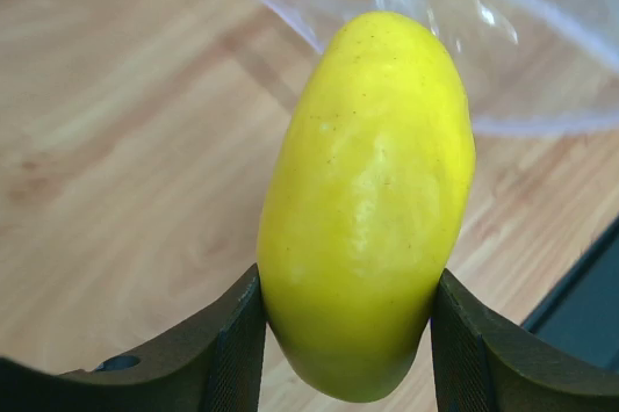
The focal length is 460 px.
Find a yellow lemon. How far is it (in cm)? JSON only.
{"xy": [366, 197], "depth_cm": 10.9}
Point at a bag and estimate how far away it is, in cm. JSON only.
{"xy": [560, 47], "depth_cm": 33.3}
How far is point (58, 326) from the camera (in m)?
0.254
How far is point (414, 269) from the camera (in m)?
0.117
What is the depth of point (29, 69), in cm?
26.9
